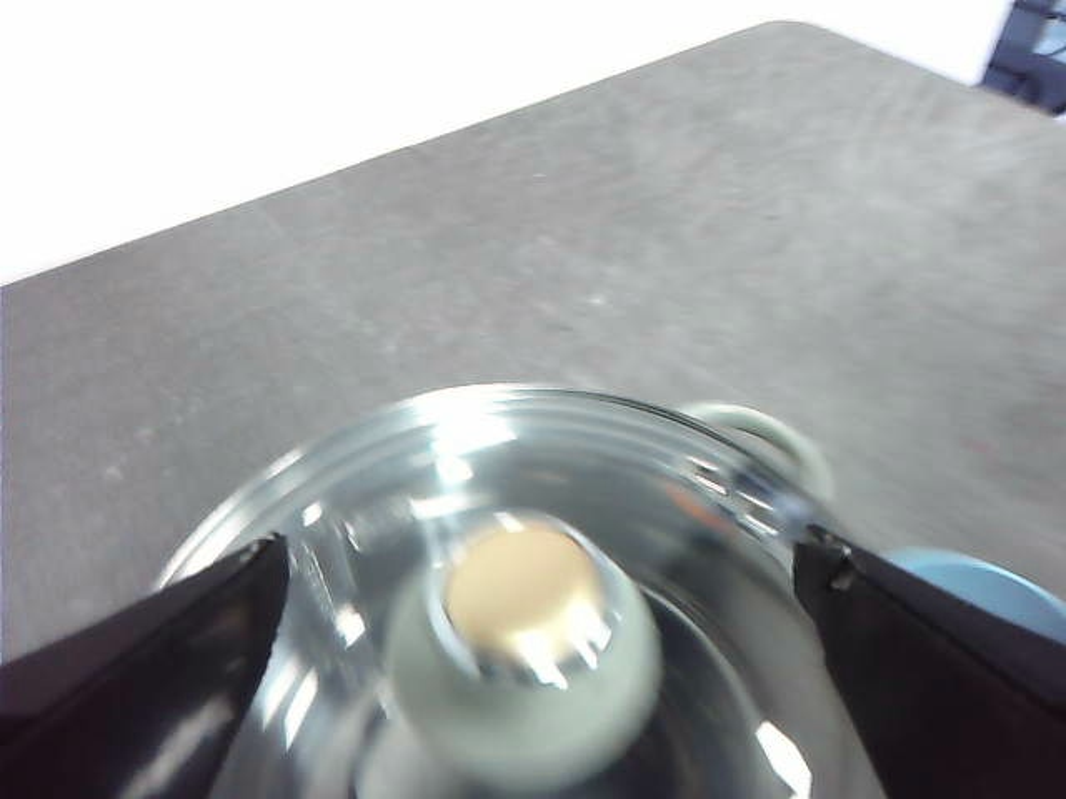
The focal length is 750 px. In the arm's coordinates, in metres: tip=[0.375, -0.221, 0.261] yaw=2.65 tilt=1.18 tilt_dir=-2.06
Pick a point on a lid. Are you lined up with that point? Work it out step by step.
Lid: pixel (542, 603)
Going straight down, the gripper lands at: (547, 742)
Gap right in the picture ≈ -0.001 m
Gap up in the picture ≈ 0.023 m
Picture right, in the arm's axes = (cos(yaw), sin(yaw)) = (cos(2.65), sin(2.65)) = (-0.882, 0.472)
Picture up, in the arm's axes = (-sin(yaw), cos(yaw)) = (-0.472, -0.882)
Move = gap right × picture right + gap up × picture up = -0.001 × (-0.882, 0.472) + 0.023 × (-0.472, -0.882) = (-0.010, -0.021) m
Goal = tip + move = (0.375, -0.221) + (-0.010, -0.021) = (0.365, -0.242) m
Distance to move = √((-0.010)² + (-0.021)²) = 0.023 m
Lined up (within 0.02 m)? 0.023 ≥ 0.02, so no
